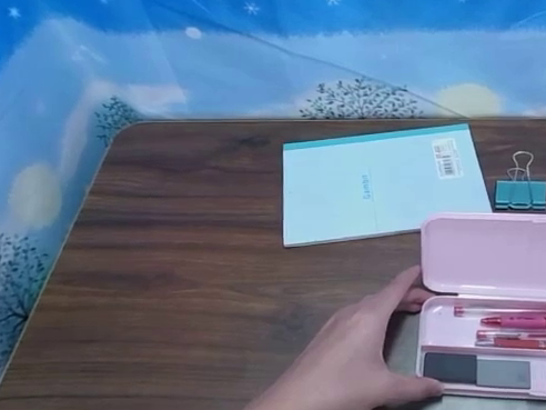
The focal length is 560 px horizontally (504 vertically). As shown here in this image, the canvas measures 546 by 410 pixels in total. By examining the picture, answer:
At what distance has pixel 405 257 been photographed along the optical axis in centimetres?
52.3

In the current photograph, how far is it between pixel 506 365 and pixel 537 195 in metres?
0.20

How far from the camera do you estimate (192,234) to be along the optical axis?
596 millimetres

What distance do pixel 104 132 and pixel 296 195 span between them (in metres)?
0.31

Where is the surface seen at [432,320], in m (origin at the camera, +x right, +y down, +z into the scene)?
(0.137, 0.113, 0.466)

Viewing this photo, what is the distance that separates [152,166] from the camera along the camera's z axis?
2.171 feet

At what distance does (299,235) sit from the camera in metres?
0.56

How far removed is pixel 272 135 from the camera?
660 millimetres

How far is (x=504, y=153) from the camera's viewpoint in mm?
569

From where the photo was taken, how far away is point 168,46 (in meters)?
0.63

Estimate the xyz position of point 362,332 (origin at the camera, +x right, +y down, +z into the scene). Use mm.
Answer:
(63, 101, 392)

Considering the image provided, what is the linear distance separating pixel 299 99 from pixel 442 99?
0.534 ft

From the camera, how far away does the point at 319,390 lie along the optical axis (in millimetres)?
372

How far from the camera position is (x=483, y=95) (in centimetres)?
58.0

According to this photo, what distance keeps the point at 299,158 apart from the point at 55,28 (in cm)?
30.0

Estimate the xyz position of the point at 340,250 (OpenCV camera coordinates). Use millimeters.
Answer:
(65, 49, 543)
